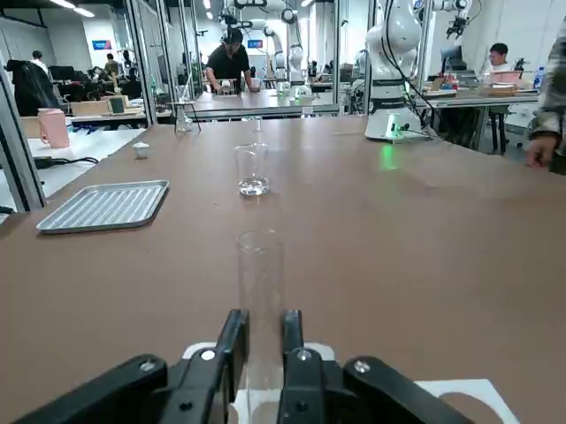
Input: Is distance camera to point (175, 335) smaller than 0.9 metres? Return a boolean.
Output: true
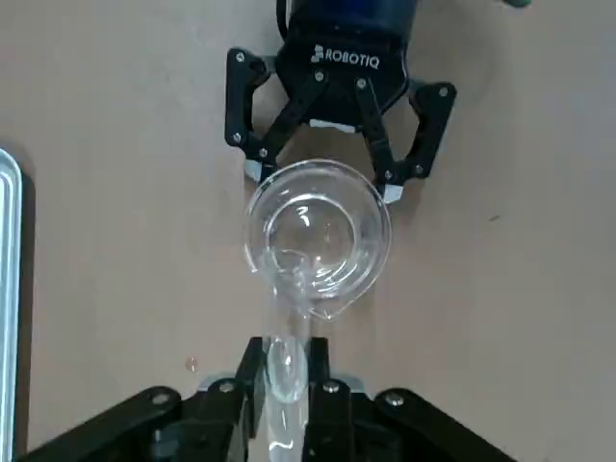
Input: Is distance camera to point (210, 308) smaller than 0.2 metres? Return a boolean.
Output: false
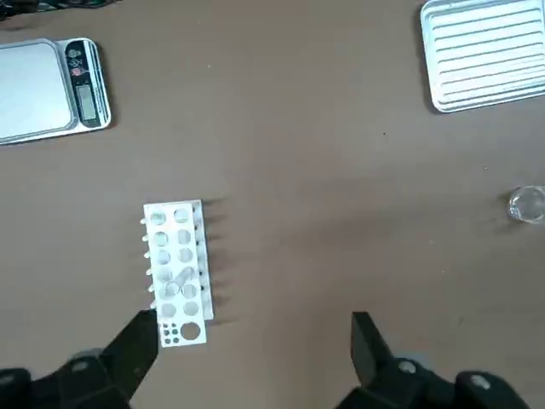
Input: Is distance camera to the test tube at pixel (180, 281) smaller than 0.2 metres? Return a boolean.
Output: false
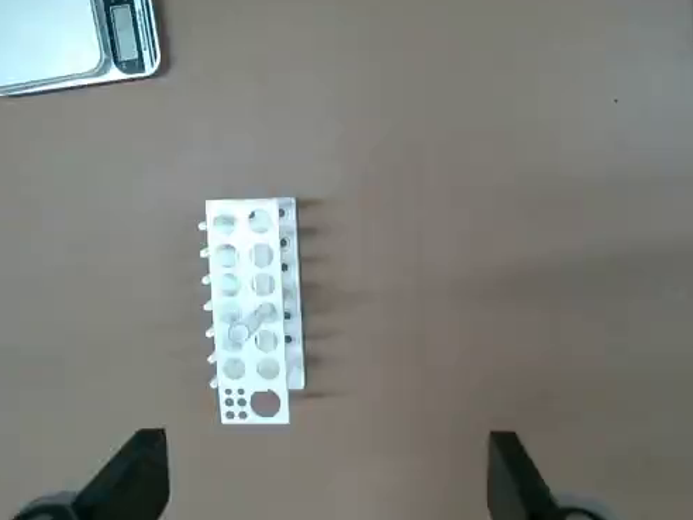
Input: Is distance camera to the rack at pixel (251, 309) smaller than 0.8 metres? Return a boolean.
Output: true
